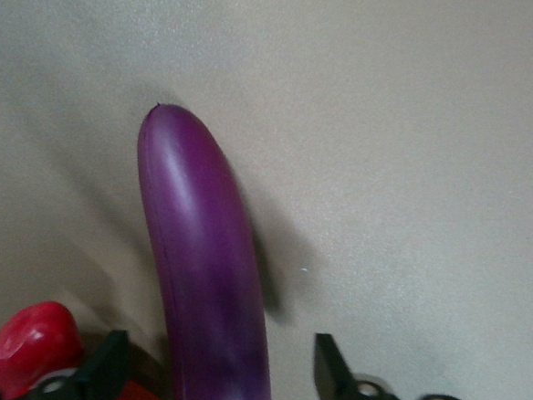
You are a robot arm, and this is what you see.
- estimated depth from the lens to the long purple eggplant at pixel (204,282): 11.8 cm.
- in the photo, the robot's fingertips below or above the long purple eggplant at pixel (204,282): Below.
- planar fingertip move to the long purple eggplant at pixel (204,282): 0.3 cm to the left, 4.6 cm up.
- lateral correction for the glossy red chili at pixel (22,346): Left.
